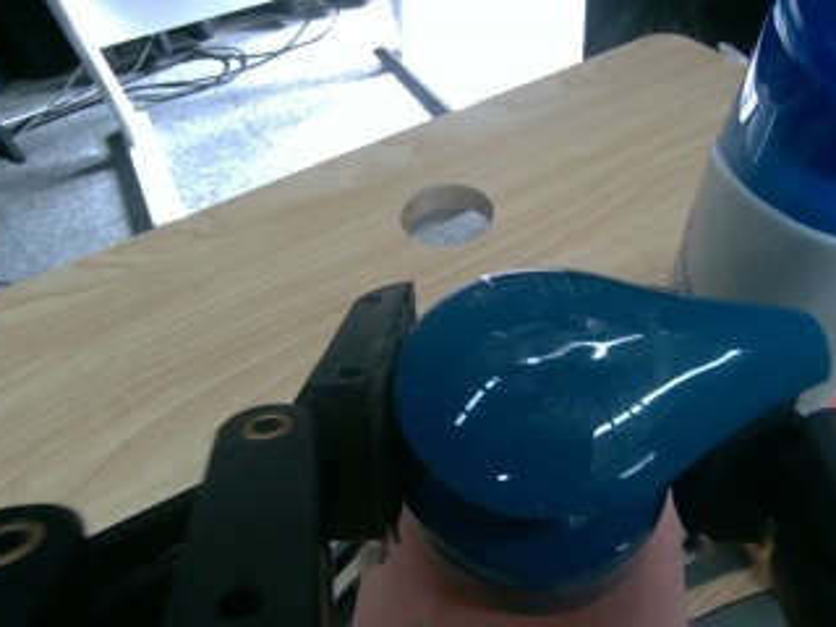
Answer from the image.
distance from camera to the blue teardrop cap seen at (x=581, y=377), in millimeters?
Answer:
70 mm.
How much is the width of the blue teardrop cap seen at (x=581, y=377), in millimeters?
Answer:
30 mm.
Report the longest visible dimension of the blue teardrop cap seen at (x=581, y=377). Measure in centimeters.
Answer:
5.3 cm.
